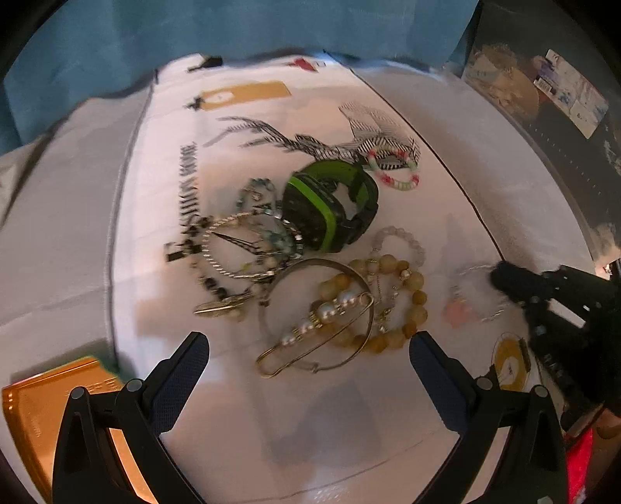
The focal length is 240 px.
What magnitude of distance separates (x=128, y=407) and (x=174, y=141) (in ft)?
0.766

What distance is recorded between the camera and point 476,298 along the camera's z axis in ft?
0.499

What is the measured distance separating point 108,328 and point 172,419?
4.11 inches

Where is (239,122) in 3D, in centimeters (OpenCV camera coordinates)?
(-7.0, -14.3, 20.6)

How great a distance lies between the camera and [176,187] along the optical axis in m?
0.167

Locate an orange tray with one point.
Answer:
[35,407]

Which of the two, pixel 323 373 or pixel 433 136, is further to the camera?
pixel 433 136

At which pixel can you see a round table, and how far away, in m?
(485, 128), 0.278 m

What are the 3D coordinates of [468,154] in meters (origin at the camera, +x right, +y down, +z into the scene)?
(0.201, -0.137, 0.230)

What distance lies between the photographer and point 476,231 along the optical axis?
0.179 metres

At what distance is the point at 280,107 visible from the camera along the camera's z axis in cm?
22.2

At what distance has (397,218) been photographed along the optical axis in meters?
0.173

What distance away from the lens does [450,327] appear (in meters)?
0.141

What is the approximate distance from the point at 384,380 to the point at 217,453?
109mm

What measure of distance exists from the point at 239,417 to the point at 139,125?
32.4cm

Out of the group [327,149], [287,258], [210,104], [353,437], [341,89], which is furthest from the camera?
[341,89]

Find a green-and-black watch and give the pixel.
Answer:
(330,206)

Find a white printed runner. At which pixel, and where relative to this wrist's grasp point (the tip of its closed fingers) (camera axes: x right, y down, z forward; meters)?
(241, 396), offset (-0.037, 0.039, -0.016)

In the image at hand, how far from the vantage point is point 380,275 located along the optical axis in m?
0.152

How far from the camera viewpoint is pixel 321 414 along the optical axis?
11.5 cm

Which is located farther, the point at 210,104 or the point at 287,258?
the point at 210,104
